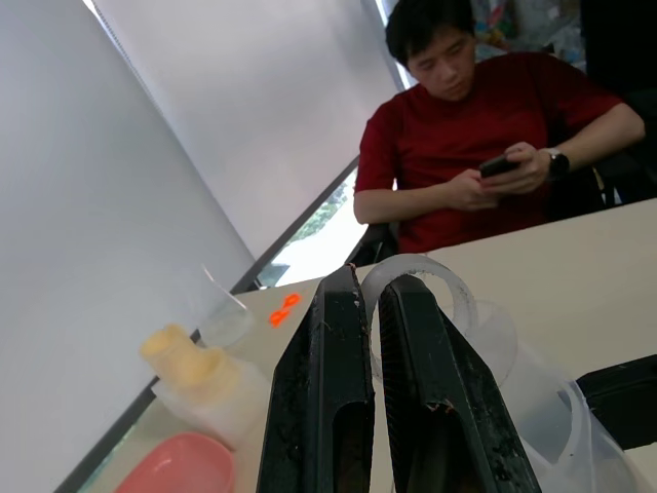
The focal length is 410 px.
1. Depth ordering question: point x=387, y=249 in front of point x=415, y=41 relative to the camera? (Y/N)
N
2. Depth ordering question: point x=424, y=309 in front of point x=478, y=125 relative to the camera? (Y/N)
Y
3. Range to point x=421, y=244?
914 mm
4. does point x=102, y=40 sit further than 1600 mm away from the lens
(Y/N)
N
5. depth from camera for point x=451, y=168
926 mm
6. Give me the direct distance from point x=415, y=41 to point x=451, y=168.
289 mm
